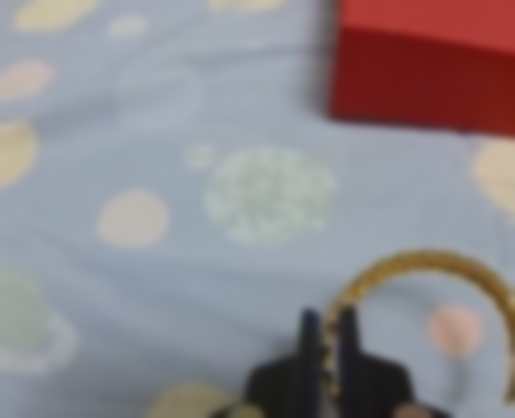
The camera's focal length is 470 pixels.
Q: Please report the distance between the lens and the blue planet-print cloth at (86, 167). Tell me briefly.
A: It's 200 millimetres away.
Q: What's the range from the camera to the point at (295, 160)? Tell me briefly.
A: Close to 197 millimetres.
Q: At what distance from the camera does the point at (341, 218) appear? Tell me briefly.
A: 179 millimetres or so.
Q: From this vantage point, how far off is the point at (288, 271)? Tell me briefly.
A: Maybe 167 millimetres.
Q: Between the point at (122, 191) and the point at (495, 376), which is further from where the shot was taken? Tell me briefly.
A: That's the point at (122, 191).
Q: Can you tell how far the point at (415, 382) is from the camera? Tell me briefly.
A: It's about 139 millimetres away.
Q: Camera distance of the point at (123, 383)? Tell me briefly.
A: Its depth is about 144 millimetres.
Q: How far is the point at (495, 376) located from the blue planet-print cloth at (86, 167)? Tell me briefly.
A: Somewhere around 181 millimetres.
